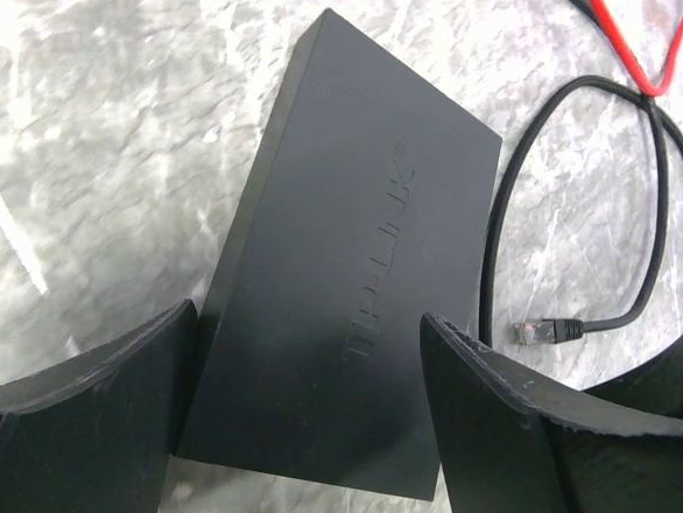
Query: Taking depth into account, what's the distance between point 281,29 and point 401,485? (in centimetres) Format: JSON
Result: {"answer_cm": 18.0}
Query: Less than 6 cm between the lens and point 283,465? Format: JSON
Result: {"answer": false}
Query: What's the spatial distance between point 133,60 and point 96,306? (in centimetres) Format: JSON
Result: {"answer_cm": 8.3}
Query: What's the distance from my viewpoint to point 194,330? (in centimetres) Format: JSON
Result: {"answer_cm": 14.4}
Query: From where this photo was taken, how far away is point 133,60? (in centimetres) Format: JSON
Result: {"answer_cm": 15.1}
Query: Hey, which is nearer the camera, point 401,485 or point 96,306? Format: JSON
Result: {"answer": "point 96,306"}
Query: Is point 281,29 out past 30 cm from the camera? Format: JSON
Result: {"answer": false}
Query: Report the depth value at point 55,5. (in centimetres) Format: JSON
Result: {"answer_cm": 14.0}
